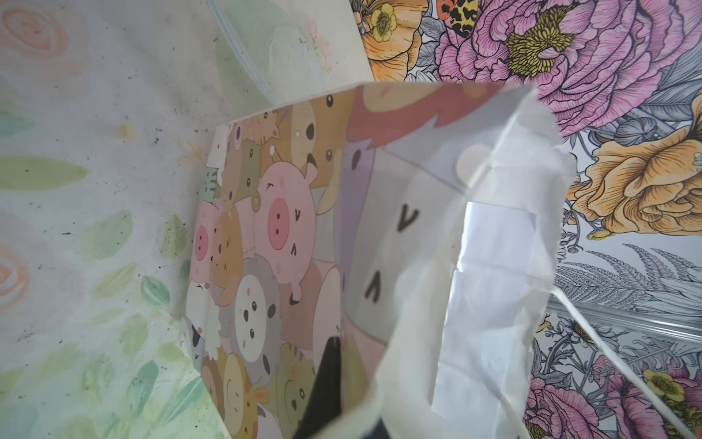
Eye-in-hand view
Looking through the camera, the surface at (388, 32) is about 0.526 metres away.
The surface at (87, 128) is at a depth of 0.214 metres.
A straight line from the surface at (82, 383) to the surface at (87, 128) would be 0.210 metres long.
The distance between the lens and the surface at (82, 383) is 0.217 metres.
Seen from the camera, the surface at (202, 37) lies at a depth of 0.285 metres.
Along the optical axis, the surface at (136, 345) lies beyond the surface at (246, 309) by 0.074 metres.
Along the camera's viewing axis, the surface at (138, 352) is 0.247 metres out.
